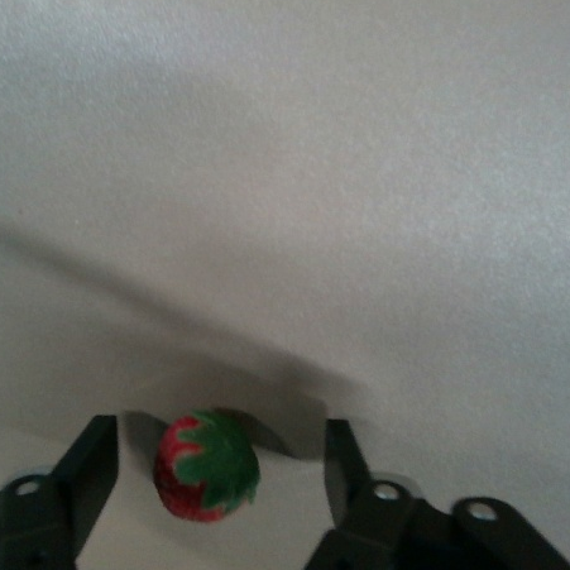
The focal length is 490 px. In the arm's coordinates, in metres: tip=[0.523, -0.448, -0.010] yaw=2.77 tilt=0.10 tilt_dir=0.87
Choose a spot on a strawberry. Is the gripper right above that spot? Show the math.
Strawberry: pixel (207, 468)
Where the gripper would land: (220, 457)
Offset right in the picture ≈ 0.000 m
Offset up in the picture ≈ 0.012 m (measured in the arm's xy plane; from this camera angle, the point appears below the landing spot)
Picture right, in the arm's axes = (cos(yaw), sin(yaw)) = (cos(2.77), sin(2.77)) = (-0.932, 0.363)
Picture up, in the arm's axes = (-sin(yaw), cos(yaw)) = (-0.363, -0.932)
Move = offset right * picture right + offset up * picture up = 0.000 * (-0.932, 0.363) + 0.012 * (-0.363, -0.932) = (-0.004, -0.011) m
Target = tip + move = (0.523, -0.448) + (-0.004, -0.011) = (0.519, -0.459) m
Distance to move = sqrt((-0.004)^2 + (-0.011)^2) = 0.012 m
Lined up (within 0.02 m)? 0.012 < 0.02, so yes
